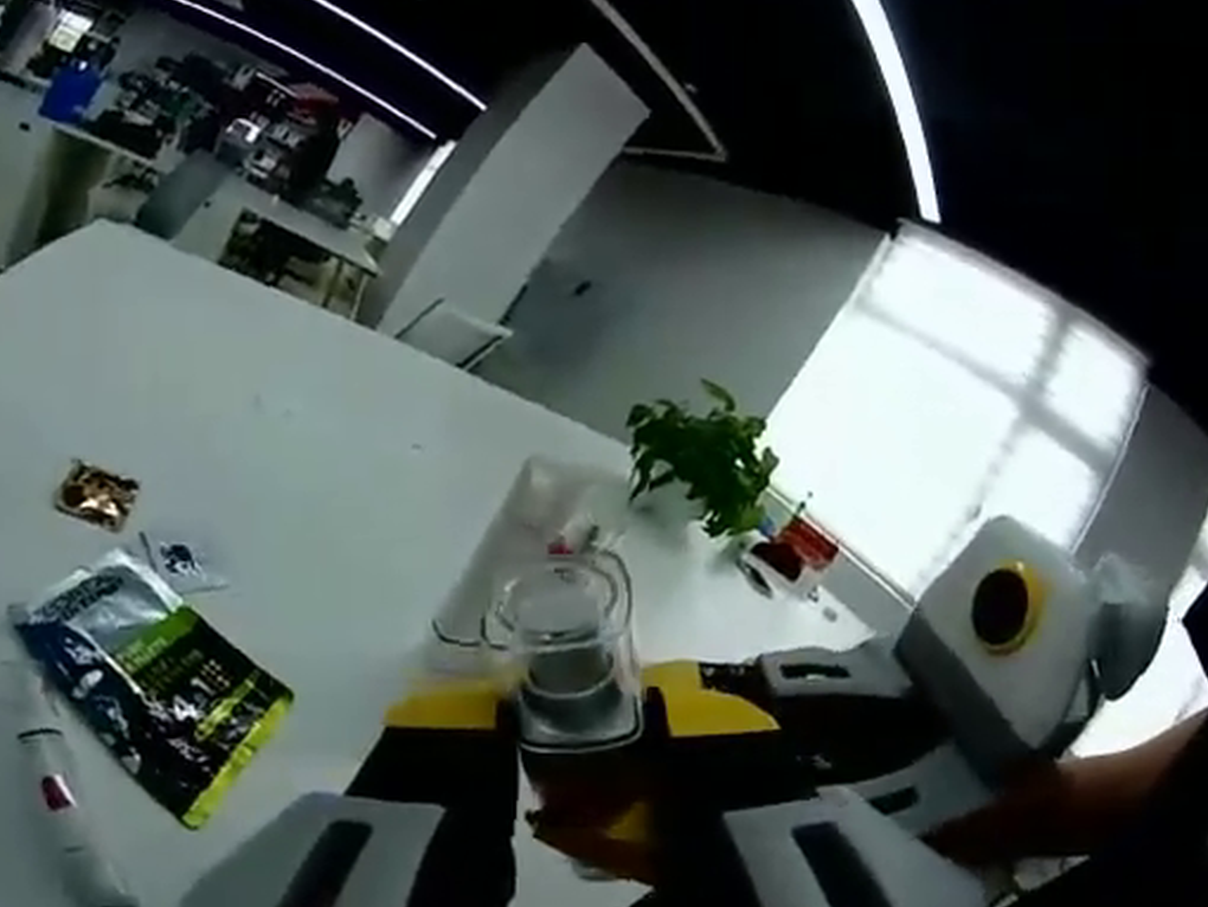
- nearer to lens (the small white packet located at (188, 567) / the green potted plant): the small white packet
